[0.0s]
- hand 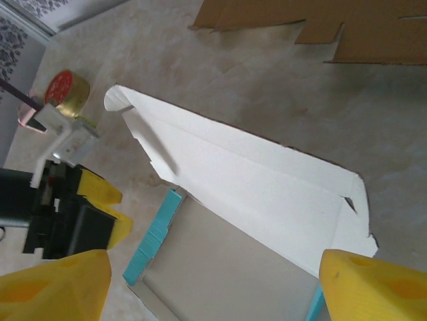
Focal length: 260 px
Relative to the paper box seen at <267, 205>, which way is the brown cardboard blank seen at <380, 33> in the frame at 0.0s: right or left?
right
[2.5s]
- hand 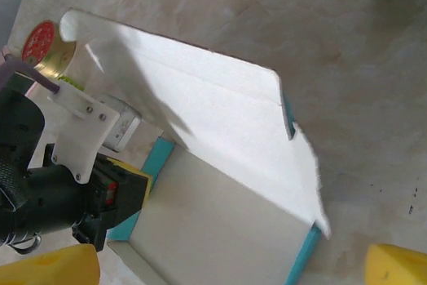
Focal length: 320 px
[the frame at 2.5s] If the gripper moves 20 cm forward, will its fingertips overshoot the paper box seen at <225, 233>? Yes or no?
Yes.
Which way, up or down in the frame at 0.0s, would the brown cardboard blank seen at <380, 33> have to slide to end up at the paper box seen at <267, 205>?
down
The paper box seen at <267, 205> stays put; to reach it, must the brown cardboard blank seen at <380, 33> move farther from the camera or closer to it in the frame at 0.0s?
closer
